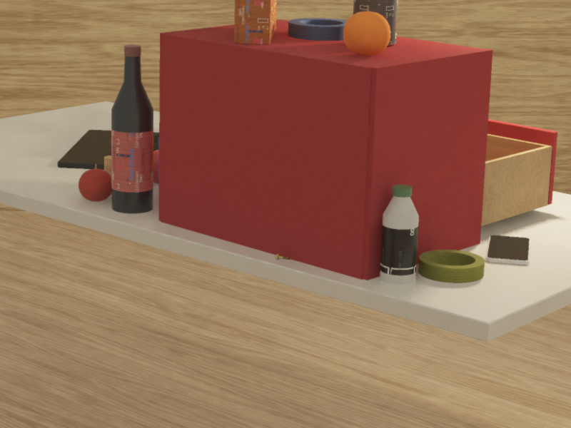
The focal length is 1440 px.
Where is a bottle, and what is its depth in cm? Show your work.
Pixel: (132, 140)
Endpoints: (132, 45), (132, 212)
Span in pixels = 212 - 45 = 167 px
Real span ~ 30.3 cm
Depth = focal length * real span / span in pixels = 1440 * 30.3 / 167 = 261.3 cm
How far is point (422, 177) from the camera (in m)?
2.321
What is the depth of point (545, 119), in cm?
530.6
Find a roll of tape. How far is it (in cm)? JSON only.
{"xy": [317, 28], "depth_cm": 244.7}
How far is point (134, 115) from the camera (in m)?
2.569
